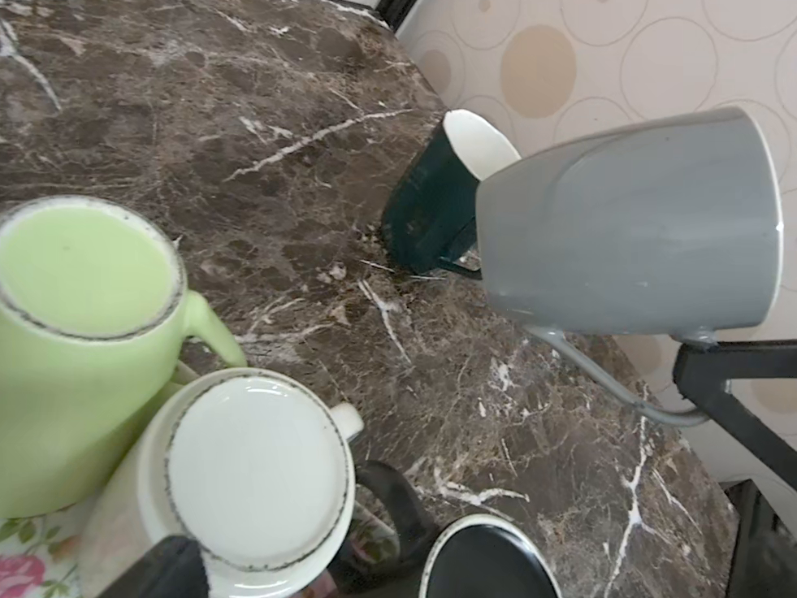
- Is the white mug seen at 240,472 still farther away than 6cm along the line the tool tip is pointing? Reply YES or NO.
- YES
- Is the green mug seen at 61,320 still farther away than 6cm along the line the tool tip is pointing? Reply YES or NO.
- YES
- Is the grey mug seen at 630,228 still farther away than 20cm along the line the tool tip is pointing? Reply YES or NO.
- NO
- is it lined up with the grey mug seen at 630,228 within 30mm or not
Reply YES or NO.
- NO
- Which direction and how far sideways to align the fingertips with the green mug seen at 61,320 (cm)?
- Maybe 12.3cm left.
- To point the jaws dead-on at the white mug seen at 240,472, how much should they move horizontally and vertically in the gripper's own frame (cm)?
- Move 8.0cm left and 6.5cm down.
